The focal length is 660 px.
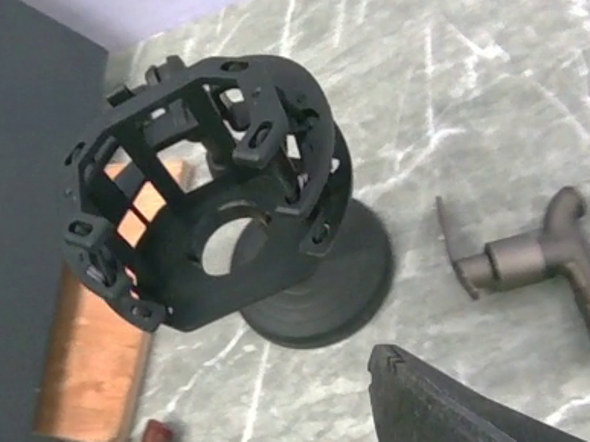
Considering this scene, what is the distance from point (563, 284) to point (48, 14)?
463 mm

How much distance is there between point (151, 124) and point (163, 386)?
0.26m

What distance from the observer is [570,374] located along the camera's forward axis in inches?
14.66

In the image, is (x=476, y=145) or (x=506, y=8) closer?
(x=476, y=145)

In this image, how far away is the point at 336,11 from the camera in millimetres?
547

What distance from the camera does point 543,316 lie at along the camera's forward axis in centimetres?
39.0

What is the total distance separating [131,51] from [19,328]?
29.1 cm

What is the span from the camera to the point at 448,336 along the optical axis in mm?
400

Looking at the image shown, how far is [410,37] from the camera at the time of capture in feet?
1.68

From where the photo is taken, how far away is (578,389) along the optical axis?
36.7 cm

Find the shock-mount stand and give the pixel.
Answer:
[311,290]

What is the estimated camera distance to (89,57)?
0.55 metres

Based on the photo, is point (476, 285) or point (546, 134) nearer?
point (476, 285)

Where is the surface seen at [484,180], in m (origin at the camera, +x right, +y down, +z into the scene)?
(0.116, -0.024, 0.440)

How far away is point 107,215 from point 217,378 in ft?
0.72

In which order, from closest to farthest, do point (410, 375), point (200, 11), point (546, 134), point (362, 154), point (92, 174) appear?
point (410, 375) < point (92, 174) < point (546, 134) < point (362, 154) < point (200, 11)

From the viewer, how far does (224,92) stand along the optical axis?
23.0 centimetres

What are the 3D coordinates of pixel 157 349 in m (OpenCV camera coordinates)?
(-0.097, 0.091, 0.455)
